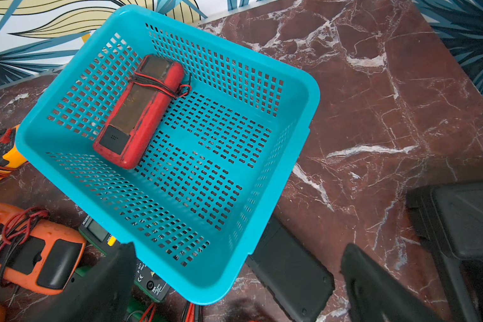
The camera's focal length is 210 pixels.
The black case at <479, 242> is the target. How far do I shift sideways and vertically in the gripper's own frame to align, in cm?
The alignment correction needed for the black case at <479, 242> in gripper coordinates is 24.9 cm to the right and 10.4 cm down.

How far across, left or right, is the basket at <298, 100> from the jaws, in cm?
8.1 cm to the right to line up with the basket at <298, 100>.

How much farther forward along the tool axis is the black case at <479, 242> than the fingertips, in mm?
Around 88 mm forward.

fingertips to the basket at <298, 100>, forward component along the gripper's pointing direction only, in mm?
That'd be 206 mm.

